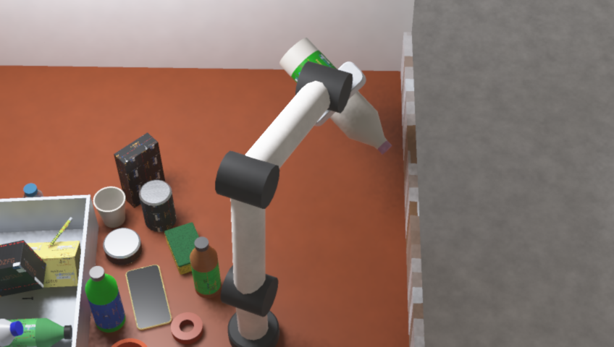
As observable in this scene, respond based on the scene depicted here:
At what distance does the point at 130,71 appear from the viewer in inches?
112.56

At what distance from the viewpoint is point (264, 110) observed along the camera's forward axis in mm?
2764

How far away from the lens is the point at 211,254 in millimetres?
2316

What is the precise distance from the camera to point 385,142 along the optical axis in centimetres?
242.5

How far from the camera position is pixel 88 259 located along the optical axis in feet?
7.852

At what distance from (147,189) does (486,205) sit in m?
1.450

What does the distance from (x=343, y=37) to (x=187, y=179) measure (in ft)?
1.776

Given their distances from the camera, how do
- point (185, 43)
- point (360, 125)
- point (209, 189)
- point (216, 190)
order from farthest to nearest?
1. point (185, 43)
2. point (209, 189)
3. point (360, 125)
4. point (216, 190)

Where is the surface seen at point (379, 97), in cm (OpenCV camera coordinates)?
(18.5, -19.6, 278.9)

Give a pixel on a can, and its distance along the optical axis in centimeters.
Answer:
[158,205], 244.6 centimeters

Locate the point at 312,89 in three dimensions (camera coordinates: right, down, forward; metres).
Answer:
(0.011, -0.165, 2.128)

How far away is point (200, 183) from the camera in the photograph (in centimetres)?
261.7

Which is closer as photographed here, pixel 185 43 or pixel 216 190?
pixel 216 190

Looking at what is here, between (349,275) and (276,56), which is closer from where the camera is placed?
(349,275)

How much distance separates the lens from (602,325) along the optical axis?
10.724ft

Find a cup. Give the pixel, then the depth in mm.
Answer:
(111,206), 2555 mm

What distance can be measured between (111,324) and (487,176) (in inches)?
66.29

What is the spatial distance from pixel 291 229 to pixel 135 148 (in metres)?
0.404

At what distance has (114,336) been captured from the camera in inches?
92.66
